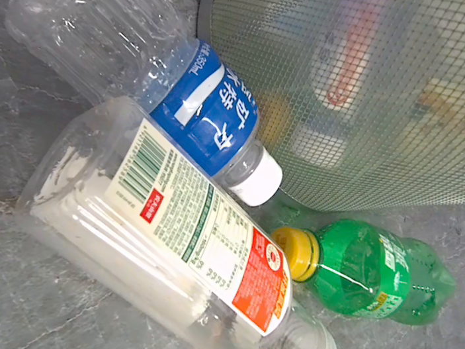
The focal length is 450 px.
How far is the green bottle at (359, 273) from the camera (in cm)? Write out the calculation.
True span ≈ 5.8 cm
Edge pixels: (346, 314), (375, 227)
Span in pixels = √((375 - 346)² + (314 - 227)²) = 92 px
Distance from the camera = focal length × true span / span in pixels = 450 × 5.8 / 92 = 28.4 cm
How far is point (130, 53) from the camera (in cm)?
20.2
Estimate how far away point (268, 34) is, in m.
0.253
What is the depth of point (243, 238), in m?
0.216
